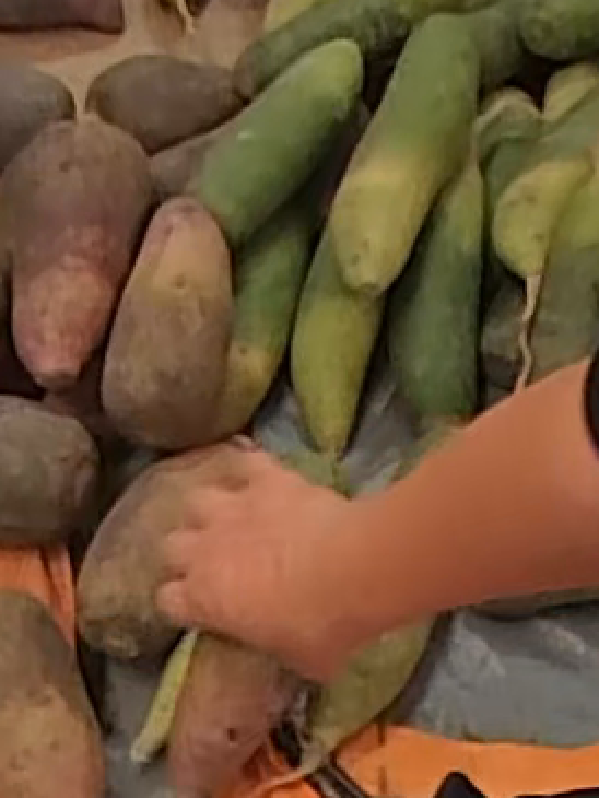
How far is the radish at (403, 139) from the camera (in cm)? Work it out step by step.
Opposite edges: (471, 27), (345, 286)
Actual size ≈ 17.9 cm
Size in pixels = sqrt((471 - 345)^2 + (286 - 27)^2) = 288 px
Focal length ≈ 1370 px
Depth = focal length * actual size / size in pixels = 1370 * 17.9 / 288 = 85.1 cm
